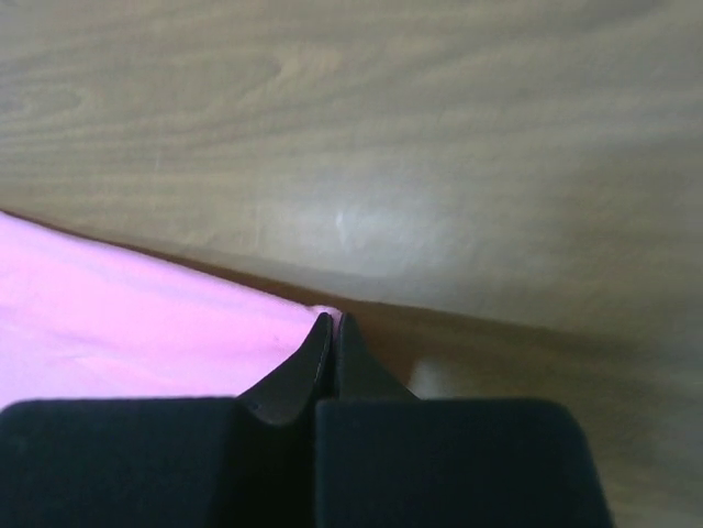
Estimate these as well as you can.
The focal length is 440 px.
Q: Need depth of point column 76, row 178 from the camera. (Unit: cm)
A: 26.8 centimetres.
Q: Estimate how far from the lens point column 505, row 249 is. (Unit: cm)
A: 14.6 centimetres.
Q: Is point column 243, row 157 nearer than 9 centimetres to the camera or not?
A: No.
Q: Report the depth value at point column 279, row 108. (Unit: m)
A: 0.188 metres.
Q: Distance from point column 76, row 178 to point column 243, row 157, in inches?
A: 5.5 inches.
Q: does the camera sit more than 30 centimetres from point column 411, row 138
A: No.
